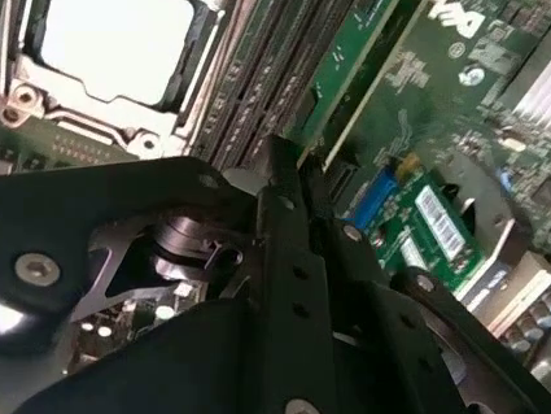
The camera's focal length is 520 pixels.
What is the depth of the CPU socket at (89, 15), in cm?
17.1
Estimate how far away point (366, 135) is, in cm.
19.9
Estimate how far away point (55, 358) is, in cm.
7.5
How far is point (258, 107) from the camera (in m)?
0.189
